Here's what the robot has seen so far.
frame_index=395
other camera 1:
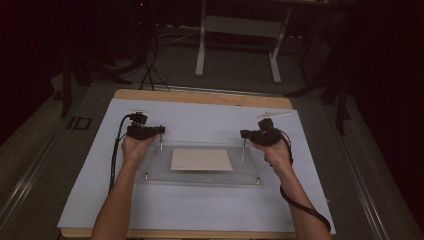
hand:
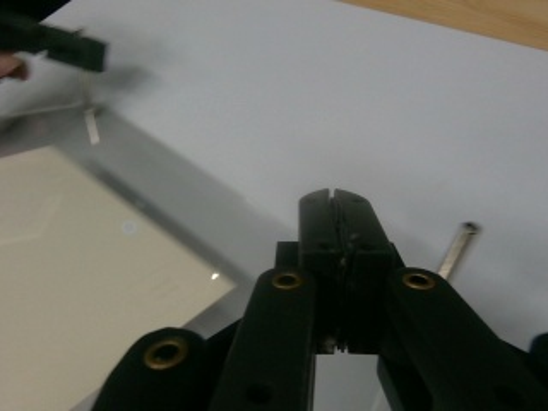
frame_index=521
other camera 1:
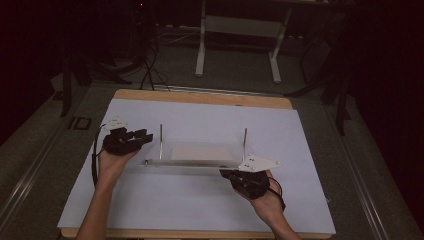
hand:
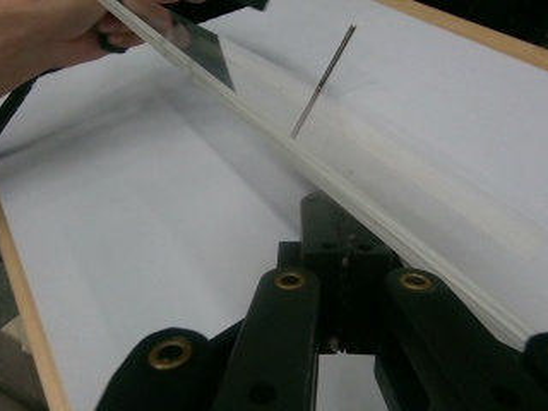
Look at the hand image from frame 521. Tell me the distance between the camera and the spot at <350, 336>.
0.081m.
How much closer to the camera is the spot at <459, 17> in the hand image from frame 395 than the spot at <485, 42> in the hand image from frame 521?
0.154m.
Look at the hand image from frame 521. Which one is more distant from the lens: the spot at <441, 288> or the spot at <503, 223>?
The spot at <503, 223>.
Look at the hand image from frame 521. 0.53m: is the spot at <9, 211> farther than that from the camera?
No.
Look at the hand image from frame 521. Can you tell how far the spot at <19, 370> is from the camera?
0.289m.
